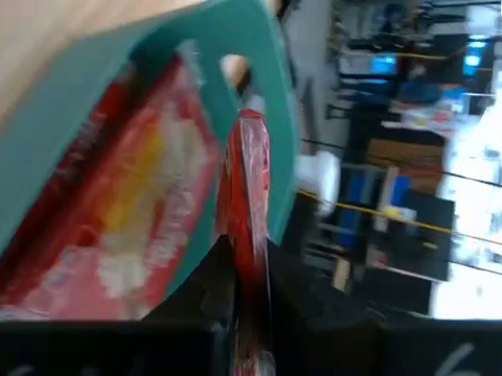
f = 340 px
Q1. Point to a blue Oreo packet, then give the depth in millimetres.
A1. not in frame

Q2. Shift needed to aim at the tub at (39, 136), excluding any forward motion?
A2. left: 90 mm; up: 25 mm

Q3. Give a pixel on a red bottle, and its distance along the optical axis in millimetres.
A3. can't see any red bottle

